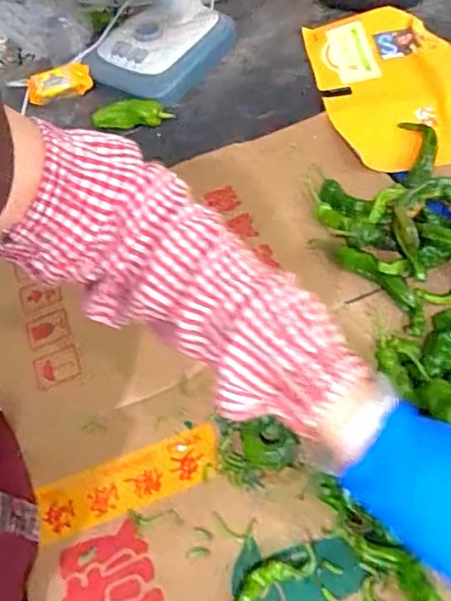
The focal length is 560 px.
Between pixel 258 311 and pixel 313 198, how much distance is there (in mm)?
378

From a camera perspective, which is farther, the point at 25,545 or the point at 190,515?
the point at 190,515

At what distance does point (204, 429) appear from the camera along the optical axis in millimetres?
561

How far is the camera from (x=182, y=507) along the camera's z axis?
0.53 m

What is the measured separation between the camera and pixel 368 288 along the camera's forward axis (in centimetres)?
62.5

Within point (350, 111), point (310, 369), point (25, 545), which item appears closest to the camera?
point (310, 369)

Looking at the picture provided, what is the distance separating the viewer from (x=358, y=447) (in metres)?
0.31

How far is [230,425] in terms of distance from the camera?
21.94 inches

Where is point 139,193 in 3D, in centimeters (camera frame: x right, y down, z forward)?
(-5.5, -6.9, 34.8)

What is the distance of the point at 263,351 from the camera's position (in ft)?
1.10

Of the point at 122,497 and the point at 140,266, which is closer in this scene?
the point at 140,266

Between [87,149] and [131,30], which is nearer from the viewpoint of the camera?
[87,149]

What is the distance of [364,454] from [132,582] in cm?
28.4

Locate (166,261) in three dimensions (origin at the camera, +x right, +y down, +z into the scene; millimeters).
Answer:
(-38, -26, 358)

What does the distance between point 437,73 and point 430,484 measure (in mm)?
663

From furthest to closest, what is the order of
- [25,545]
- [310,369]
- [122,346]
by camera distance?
[122,346], [25,545], [310,369]

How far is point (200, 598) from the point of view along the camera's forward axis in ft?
1.61

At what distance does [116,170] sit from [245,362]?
0.14m

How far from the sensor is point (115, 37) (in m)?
0.85

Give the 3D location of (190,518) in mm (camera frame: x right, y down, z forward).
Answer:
(-31, 185, 523)

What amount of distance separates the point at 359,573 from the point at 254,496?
10.0 cm

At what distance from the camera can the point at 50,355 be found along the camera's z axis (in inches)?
24.38

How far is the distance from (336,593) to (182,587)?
0.12 m
